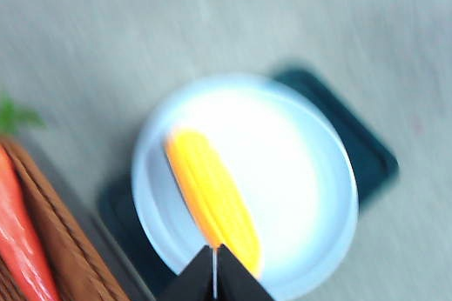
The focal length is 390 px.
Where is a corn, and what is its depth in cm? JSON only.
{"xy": [213, 199], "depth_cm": 33.2}
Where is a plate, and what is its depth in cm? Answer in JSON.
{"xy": [305, 170], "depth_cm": 40.2}
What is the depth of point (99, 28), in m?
0.453
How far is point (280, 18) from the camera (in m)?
0.478
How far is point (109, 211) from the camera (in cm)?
36.9
